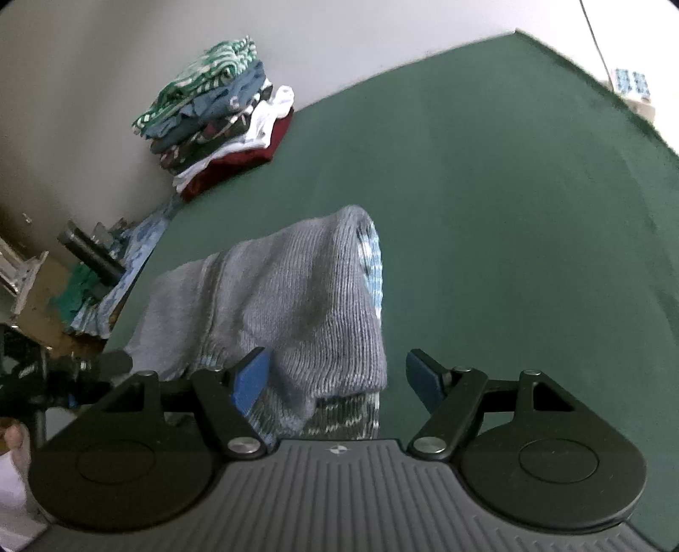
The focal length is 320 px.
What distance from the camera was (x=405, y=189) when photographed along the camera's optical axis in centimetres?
26.4

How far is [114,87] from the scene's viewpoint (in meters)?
0.557

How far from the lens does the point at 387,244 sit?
0.236 meters

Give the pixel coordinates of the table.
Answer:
[509, 169]

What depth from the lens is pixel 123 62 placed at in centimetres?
50.0

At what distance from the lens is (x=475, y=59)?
374 millimetres

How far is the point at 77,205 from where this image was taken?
0.938 metres

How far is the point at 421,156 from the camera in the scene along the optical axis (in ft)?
0.930

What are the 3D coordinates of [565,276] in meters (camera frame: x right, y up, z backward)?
(0.127, 0.000, -0.147)

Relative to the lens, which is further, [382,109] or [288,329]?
[382,109]

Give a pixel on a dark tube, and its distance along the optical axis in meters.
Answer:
[88, 254], 0.564 meters

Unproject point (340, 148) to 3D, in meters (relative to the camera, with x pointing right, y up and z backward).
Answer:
(-0.001, 0.164, -0.381)

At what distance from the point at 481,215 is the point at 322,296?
5.00 inches

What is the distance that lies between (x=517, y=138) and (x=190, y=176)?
1.747 feet

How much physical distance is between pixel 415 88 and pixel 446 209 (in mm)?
281

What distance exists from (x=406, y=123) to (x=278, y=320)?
28.7cm

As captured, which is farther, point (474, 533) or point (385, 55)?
point (385, 55)

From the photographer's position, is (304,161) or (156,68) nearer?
(304,161)

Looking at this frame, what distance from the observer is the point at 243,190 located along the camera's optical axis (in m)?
0.463
